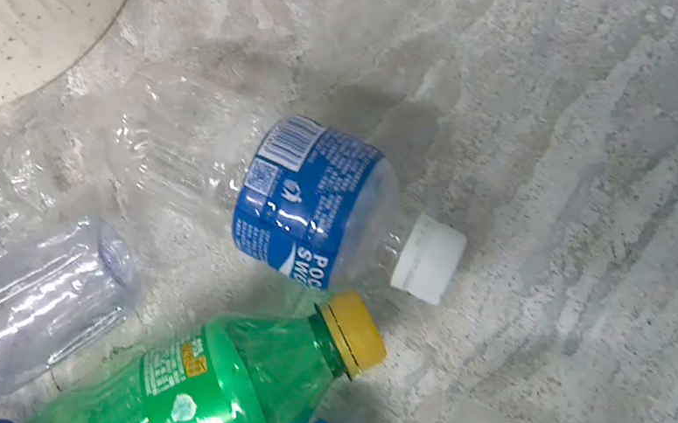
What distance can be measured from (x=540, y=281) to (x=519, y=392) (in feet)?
0.151

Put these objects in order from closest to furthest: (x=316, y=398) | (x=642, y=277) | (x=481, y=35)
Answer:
(x=316, y=398) < (x=642, y=277) < (x=481, y=35)

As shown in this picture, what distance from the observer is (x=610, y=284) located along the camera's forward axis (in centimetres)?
28.6

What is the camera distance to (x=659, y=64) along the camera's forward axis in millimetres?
308

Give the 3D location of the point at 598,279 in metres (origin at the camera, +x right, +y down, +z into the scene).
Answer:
(0.108, 0.026, 0.287)

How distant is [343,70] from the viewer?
316 mm

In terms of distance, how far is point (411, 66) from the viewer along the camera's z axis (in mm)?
315

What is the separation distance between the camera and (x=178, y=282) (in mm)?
295

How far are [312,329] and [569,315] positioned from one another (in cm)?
11.3

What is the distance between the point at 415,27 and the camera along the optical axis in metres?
0.319

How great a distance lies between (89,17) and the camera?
311mm

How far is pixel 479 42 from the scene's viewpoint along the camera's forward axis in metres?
0.315

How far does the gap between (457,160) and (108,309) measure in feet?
0.588

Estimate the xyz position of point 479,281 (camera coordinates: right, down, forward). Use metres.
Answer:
(0.060, 0.029, 0.288)

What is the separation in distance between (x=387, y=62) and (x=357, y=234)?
113 millimetres

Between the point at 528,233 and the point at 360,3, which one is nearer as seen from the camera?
the point at 528,233

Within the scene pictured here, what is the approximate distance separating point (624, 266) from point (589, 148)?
2.04 inches

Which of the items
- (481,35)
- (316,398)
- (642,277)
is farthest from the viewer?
(481,35)

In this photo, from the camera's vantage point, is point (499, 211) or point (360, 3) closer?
point (499, 211)

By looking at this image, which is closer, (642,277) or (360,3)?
(642,277)

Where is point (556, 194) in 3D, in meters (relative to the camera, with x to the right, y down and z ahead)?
(0.095, -0.008, 0.296)

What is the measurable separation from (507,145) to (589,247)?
0.055 m

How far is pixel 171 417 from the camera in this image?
0.721ft
